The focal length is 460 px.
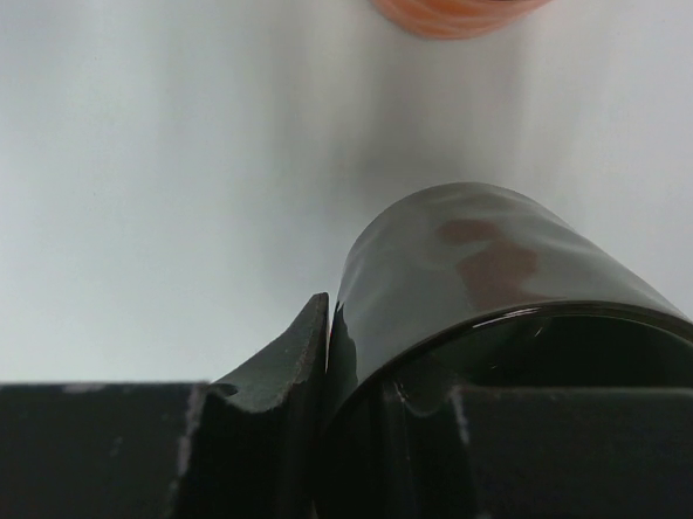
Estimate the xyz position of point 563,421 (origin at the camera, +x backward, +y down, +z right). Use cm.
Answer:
(-3.3, 1.2, 1.6)

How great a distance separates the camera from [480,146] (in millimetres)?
197

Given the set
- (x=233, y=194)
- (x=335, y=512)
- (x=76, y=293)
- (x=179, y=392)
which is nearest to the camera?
(x=179, y=392)

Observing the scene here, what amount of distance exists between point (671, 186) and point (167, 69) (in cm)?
22.5

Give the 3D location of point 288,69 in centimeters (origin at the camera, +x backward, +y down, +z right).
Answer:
(-19.6, -8.2, -2.5)

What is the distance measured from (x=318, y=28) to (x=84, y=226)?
0.15 meters

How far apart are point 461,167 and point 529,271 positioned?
12.2cm

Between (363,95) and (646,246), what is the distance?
0.467ft

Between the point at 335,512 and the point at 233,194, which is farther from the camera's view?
the point at 233,194

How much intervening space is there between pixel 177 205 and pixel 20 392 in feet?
0.64

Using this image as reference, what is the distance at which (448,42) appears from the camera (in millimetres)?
186

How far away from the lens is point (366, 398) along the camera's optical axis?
0.08 m

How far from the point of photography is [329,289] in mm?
222

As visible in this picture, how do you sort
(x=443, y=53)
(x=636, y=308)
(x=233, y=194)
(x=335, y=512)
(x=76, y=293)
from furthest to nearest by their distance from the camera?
(x=76, y=293) > (x=233, y=194) > (x=443, y=53) > (x=335, y=512) > (x=636, y=308)

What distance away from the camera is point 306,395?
7.6 centimetres

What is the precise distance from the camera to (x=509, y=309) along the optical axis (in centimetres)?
7.6

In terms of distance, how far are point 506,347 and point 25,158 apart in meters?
0.23

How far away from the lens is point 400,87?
193 millimetres

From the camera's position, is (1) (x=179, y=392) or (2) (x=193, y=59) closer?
(1) (x=179, y=392)

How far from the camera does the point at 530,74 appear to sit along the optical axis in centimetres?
18.6

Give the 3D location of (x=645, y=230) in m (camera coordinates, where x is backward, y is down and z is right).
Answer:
(-0.199, -0.013, 0.132)

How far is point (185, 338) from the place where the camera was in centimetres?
23.8

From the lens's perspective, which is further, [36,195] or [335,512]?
[36,195]
